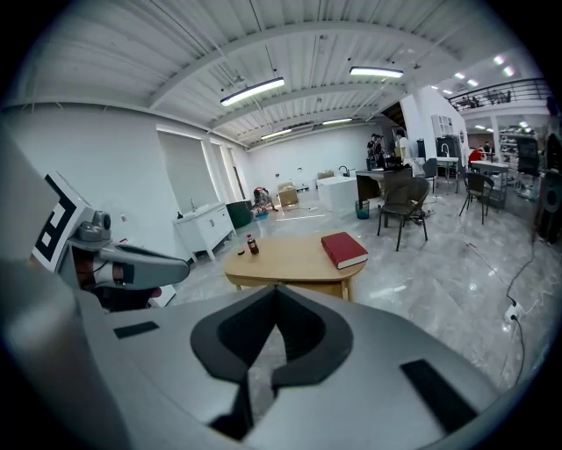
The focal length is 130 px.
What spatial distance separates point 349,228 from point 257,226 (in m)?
2.015

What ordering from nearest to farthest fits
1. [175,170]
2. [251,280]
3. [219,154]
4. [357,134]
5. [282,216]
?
[251,280] → [175,170] → [282,216] → [219,154] → [357,134]

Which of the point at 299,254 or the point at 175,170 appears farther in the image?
the point at 175,170

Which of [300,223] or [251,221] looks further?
[251,221]

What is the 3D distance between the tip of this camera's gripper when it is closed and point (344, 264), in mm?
624

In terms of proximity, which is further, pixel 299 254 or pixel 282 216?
pixel 282 216

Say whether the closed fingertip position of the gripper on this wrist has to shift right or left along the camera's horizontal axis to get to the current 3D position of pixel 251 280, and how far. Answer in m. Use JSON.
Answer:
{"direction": "left", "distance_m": 0.173}

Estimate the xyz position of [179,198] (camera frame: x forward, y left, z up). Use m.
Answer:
(2.237, 1.957, 0.464)

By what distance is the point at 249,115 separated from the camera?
325.4 centimetres

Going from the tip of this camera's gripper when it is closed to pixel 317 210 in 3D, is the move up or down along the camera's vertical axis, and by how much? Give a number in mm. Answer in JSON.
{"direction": "up", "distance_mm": 318}

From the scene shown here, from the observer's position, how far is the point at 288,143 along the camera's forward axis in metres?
5.143

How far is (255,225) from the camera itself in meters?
3.191

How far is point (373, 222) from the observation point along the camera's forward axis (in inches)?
71.21

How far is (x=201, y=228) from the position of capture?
1.931 meters

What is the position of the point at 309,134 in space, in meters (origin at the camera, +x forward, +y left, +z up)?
(4.848, -1.248, 3.628)

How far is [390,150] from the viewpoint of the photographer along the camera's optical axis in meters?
3.947

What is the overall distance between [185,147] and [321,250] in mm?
3536

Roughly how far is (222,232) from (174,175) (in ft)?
4.989

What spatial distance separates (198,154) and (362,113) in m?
5.986

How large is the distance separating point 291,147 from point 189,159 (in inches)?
159.11

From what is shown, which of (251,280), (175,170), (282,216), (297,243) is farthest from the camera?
(282,216)

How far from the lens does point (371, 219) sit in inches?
76.12

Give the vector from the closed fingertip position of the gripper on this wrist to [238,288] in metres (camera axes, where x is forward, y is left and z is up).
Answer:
(0.875, 0.322, -0.486)

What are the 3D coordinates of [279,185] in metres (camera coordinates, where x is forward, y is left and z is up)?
(4.556, -0.012, 1.258)

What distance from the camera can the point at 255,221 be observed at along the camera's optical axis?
3.473 m

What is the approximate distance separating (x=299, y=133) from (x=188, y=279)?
594.0cm

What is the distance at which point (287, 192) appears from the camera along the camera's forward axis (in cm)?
418.8
